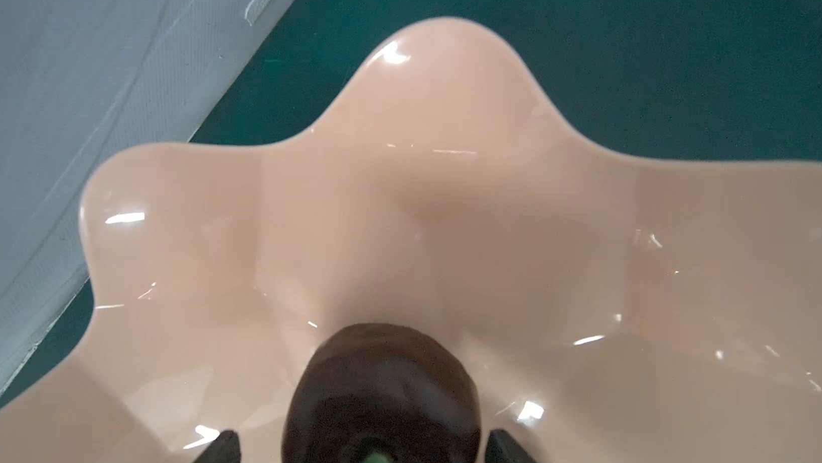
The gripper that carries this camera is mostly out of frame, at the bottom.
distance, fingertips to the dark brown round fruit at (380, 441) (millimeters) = 13
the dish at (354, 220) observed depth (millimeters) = 123
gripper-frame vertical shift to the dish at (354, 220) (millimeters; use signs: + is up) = 46
